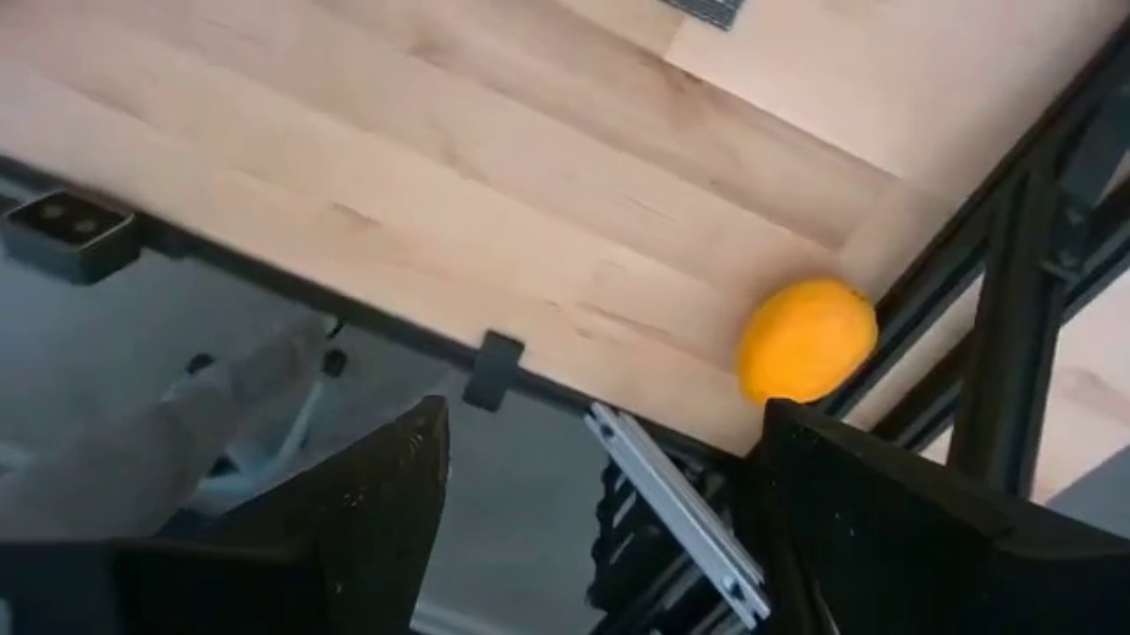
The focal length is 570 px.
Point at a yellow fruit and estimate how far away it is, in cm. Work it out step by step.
Location: (809, 336)
Endpoints: (749, 397), (855, 291)
Size in pixels = √((855 − 749)² + (397 − 291)²) = 150 px
Actual size ≈ 7.5 cm
Distance from the camera = focal length × actual size ÷ size in pixels = 570 × 7.5 ÷ 150 = 28.5 cm
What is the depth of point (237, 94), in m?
0.29
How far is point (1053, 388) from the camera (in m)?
0.33
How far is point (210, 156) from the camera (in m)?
0.31
